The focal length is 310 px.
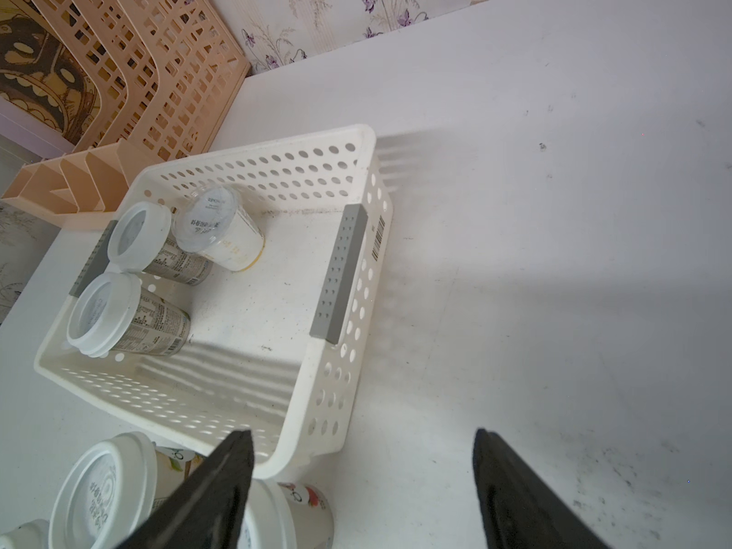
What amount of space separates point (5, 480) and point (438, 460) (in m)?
0.501

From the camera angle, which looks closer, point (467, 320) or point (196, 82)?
point (467, 320)

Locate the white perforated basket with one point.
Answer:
(180,409)

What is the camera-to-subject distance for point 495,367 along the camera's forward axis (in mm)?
202

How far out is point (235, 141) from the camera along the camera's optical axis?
0.456 m

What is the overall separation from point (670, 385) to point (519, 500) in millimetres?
159

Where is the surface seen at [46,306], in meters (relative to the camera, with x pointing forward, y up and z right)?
(0.481, -0.048, -0.517)

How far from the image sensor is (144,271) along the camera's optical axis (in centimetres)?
29.8

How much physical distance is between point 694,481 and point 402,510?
14.5 centimetres

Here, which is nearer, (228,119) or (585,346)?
(585,346)

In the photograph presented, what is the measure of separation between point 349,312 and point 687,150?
0.810 feet

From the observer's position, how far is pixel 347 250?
18.9 centimetres

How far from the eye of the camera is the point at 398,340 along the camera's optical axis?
0.763 feet

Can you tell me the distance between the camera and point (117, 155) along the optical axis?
363 millimetres

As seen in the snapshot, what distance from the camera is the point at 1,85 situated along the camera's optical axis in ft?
1.304

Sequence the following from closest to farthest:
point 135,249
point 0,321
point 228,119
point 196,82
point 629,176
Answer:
point 629,176
point 135,249
point 196,82
point 228,119
point 0,321

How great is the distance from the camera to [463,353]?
0.212 meters

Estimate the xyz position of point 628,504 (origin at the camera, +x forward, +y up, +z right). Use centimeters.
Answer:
(15.6, -10.6, 12.9)
